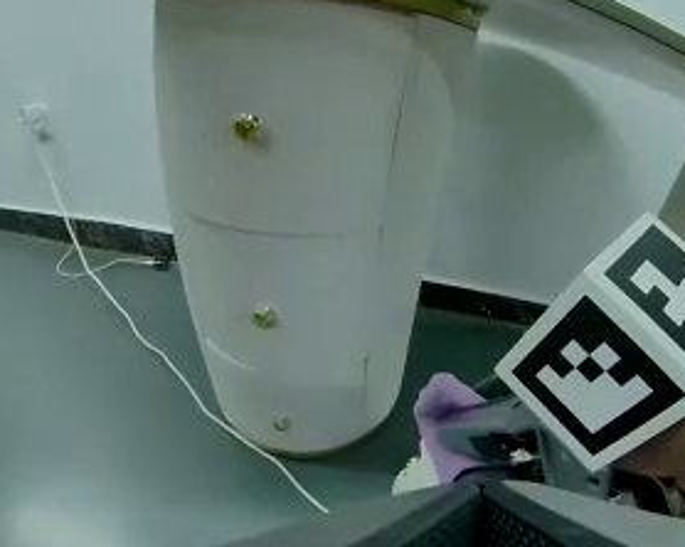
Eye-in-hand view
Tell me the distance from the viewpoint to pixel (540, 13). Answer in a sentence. The depth is 0.249 meters.
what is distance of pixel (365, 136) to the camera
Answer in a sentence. The camera is 0.359 meters from pixel (365, 136).
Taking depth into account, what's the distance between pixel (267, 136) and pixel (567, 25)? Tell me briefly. Looks like 0.290 meters.
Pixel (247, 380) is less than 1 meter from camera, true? Yes
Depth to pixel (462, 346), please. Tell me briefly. Close to 0.941 meters.
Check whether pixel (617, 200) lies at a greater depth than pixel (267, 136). Yes
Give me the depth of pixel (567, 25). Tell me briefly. 0.261 meters.
